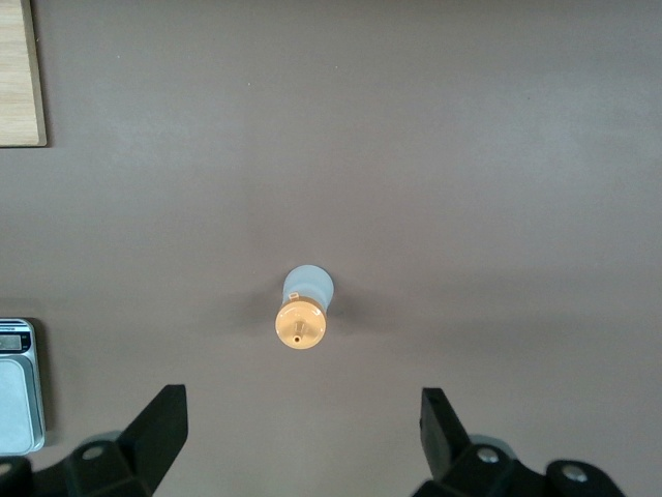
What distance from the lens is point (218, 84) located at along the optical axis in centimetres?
53.1

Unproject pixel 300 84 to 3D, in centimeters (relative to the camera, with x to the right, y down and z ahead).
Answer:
(-4.4, -22.1, 53.1)

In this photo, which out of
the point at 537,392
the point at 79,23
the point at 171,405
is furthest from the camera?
the point at 537,392

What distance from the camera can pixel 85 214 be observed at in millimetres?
556

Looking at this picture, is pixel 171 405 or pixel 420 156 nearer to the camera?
pixel 171 405

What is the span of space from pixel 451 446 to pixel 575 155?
1.834ft

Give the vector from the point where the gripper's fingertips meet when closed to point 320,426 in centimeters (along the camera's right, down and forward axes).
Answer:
(-1.0, 20.7, 44.2)

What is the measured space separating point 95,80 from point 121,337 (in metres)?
0.358

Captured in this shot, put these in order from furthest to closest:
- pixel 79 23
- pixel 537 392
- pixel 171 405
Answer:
1. pixel 537 392
2. pixel 79 23
3. pixel 171 405

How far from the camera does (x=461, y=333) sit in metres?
0.585

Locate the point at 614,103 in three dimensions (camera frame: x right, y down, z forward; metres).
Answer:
(0.381, -0.199, 0.537)

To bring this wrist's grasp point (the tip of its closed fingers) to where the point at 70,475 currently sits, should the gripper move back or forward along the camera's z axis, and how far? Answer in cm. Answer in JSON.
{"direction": "back", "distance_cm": 6.6}

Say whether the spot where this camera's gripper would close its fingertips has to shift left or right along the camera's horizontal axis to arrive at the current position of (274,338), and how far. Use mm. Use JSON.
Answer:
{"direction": "left", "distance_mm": 75}

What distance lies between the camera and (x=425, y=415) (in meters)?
0.141

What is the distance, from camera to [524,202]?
1.826 ft

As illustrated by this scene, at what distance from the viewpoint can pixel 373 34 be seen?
0.522 metres

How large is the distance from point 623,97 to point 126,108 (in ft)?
2.199

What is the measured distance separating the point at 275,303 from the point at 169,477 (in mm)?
330

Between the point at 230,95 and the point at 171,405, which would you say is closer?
the point at 171,405

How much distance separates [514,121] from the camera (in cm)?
54.0

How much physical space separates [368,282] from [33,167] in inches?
19.34

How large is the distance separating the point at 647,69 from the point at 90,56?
2.430 ft

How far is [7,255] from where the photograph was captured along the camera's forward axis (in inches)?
22.22

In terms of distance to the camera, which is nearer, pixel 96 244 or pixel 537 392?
pixel 96 244

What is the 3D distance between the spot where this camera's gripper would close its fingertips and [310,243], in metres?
0.406

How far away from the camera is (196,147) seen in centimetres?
54.3

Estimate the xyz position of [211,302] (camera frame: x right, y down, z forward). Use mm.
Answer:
(-176, 76, 576)
